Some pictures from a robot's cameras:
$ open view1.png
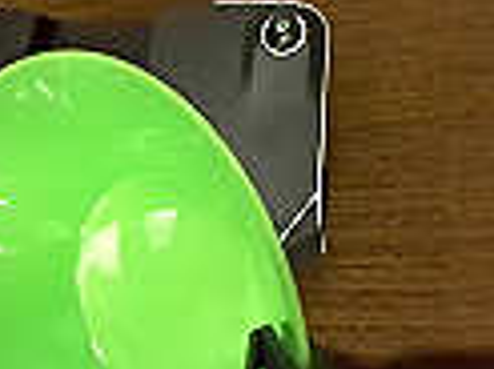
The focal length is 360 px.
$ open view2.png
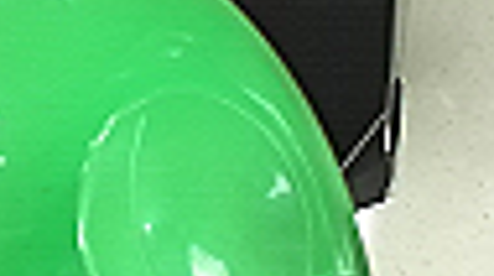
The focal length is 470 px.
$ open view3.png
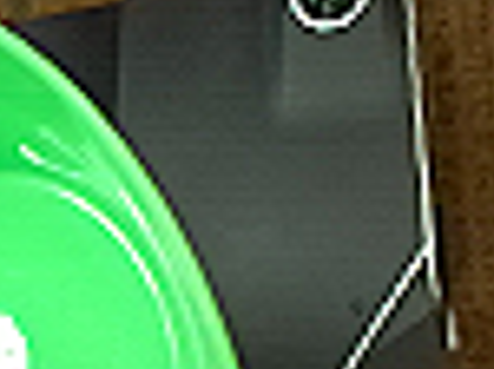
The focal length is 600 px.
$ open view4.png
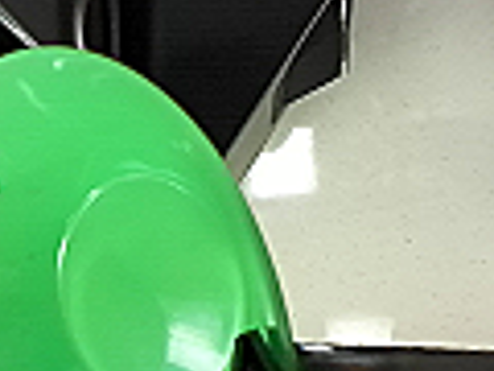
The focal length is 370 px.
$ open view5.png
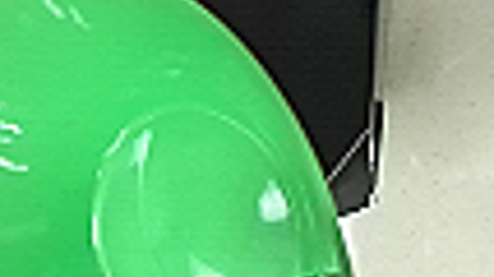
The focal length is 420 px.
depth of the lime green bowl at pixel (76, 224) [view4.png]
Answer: 17.6cm
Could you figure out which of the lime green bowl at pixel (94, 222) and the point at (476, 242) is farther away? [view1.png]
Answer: the point at (476, 242)
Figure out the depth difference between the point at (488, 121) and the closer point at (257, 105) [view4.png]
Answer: 27.9cm
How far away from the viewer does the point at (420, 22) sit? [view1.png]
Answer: 67.7cm
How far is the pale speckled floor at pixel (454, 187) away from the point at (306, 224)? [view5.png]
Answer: 61.6cm
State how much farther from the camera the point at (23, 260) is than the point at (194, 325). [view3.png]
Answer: 5.5cm
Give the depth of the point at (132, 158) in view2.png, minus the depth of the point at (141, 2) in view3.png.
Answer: -33.8cm
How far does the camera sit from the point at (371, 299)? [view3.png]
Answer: 41.6cm
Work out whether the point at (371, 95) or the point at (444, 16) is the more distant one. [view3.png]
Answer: the point at (444, 16)
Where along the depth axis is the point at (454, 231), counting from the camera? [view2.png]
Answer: 65.3cm
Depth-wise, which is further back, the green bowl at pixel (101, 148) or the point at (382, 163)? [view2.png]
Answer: the point at (382, 163)
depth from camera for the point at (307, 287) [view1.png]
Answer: 69.4cm
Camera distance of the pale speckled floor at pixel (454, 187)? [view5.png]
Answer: 65.9cm
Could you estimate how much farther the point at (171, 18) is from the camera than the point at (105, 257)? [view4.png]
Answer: 21.3cm
